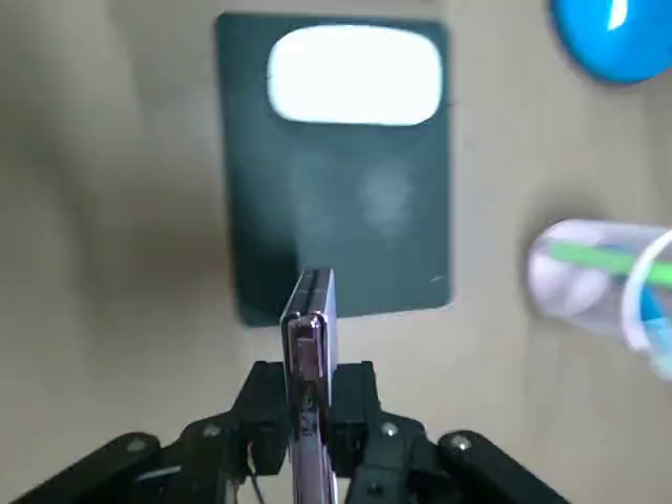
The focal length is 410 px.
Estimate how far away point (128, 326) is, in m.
0.271
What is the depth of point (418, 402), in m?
0.325
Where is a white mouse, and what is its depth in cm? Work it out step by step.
Position in the image: (354, 77)
Edges: (352, 123), (356, 25)
Apparent span = sqrt((356 - 352)^2 + (123 - 25)^2) = 98 px
True span ≈ 5.9 cm
Distance from the camera = focal length * true span / apparent span = 410 * 5.9 / 98 = 24.7 cm
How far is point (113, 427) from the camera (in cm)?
27.8
